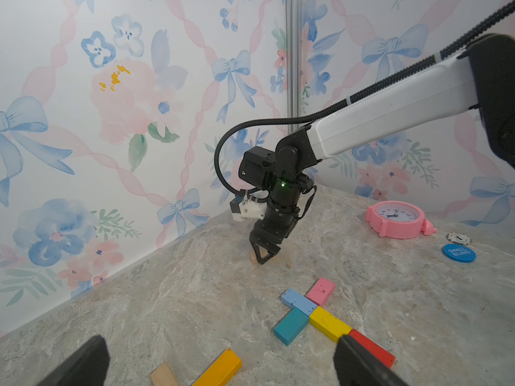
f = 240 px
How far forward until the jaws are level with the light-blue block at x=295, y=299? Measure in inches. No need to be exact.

10 in

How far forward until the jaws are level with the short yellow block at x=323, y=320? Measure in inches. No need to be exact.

8 in

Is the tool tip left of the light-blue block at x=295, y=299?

yes

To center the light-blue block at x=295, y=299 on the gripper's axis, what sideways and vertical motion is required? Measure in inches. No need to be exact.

right by 5 in, then down by 10 in

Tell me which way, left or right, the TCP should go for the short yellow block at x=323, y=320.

right

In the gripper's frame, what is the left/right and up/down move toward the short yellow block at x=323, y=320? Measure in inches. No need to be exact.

right by 7 in, then down by 10 in

